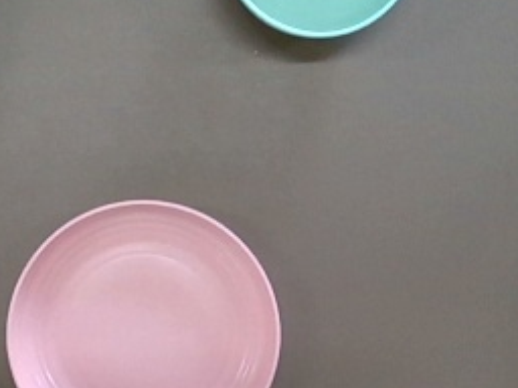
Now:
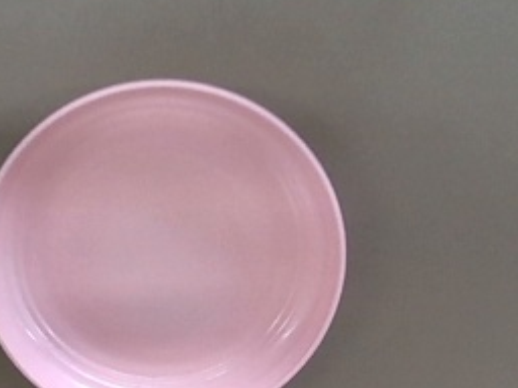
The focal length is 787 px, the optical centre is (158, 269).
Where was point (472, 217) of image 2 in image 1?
[377, 294]
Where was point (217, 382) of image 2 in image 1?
out of view
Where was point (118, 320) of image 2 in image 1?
[114, 384]
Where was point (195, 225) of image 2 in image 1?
[169, 308]
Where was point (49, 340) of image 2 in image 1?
out of view
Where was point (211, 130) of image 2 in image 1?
[175, 236]
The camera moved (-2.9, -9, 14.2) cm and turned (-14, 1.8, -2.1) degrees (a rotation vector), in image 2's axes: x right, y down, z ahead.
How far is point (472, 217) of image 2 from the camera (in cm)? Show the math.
Match in image 1: (377, 294)
Lens distortion: small
Without the rotation = (377, 294) rotated by (14, -1.8, 2.1) degrees = (357, 108)
Parallax in x = 357 - 472 = -115 px
Pixels from centre = 357 - 158 = 199 px
Depth = (focal length * move right - pixels from centre * move ahead) / parallax = (787 * (-2.9) - 199 * 14.2) / (-115) = (-2282.3 - 2825.8) / (-115) = -5108.1 / (-115) = 44.4 cm
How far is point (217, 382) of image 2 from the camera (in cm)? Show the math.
Match in image 1: out of view, so can't triangulate
Depth by eye ≈ 45.7 cm
